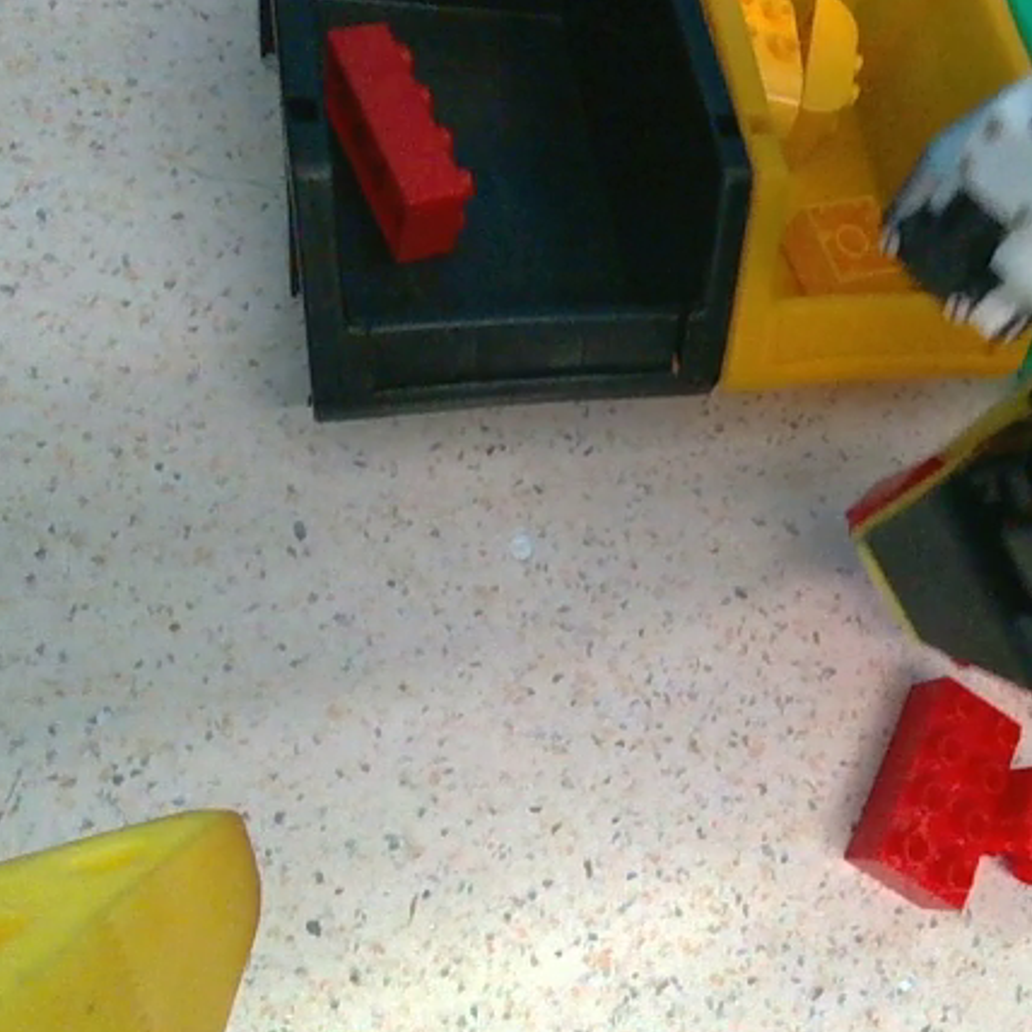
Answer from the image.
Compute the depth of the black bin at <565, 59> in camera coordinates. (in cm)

34.9 centimetres from the camera.

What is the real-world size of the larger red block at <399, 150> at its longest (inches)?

I make the larger red block at <399, 150> about 2.8 inches.

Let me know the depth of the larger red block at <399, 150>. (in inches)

Depth: 10.8 inches.

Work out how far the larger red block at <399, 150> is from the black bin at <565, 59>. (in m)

That's roughly 0.107 metres.

